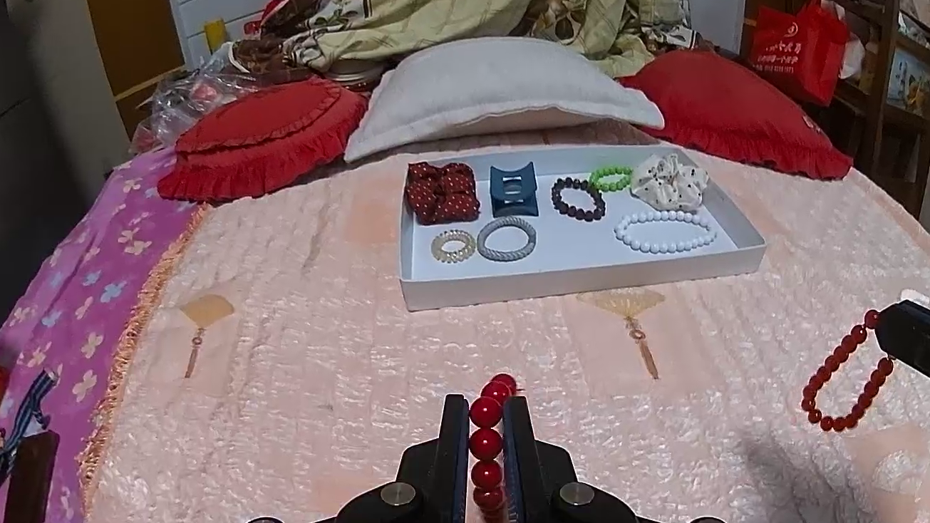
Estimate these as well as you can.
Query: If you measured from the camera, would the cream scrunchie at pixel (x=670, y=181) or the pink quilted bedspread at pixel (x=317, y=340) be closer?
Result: the pink quilted bedspread
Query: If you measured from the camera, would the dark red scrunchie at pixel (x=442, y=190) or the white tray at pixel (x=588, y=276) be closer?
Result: the white tray
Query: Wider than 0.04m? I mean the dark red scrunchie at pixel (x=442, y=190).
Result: yes
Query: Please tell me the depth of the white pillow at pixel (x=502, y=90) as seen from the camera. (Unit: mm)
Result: approx. 521mm
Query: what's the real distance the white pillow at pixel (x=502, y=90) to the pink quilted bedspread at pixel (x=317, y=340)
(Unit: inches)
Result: approx. 15.4in
